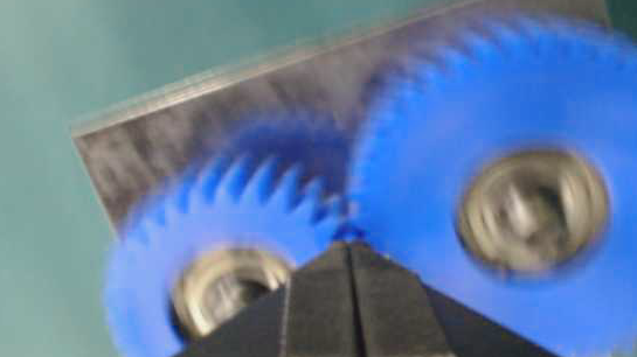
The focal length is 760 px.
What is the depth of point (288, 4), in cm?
20.8
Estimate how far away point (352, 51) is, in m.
0.199
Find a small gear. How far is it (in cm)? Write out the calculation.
Location: (222, 273)
Edge pixels: (109, 318), (300, 179)
Apparent size = √((300 - 109)² + (318 - 179)²) = 236 px
Real size ≈ 5.6 cm
Distance = focal length × real size / apparent size = 760 × 5.6 / 236 = 18.0 cm
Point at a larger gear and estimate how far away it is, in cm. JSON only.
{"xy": [532, 203], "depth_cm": 16.7}
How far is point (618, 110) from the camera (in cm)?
16.0
